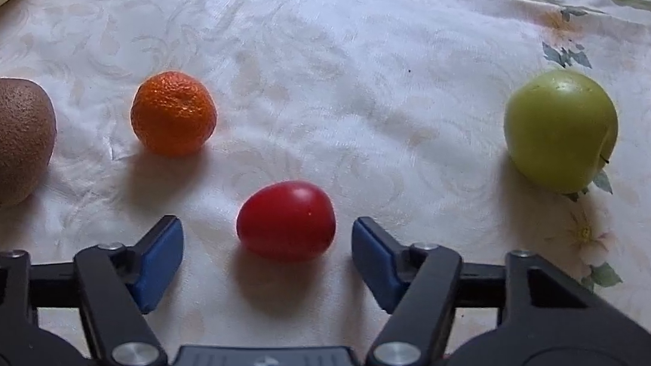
Operator: Tell me how wide the red tomato-like fruit at [286, 223] is.
Robot: 3.4 centimeters
Operator: What's the distance from my viewpoint to the red tomato-like fruit at [286, 223]?
Robot: 14.2 centimeters
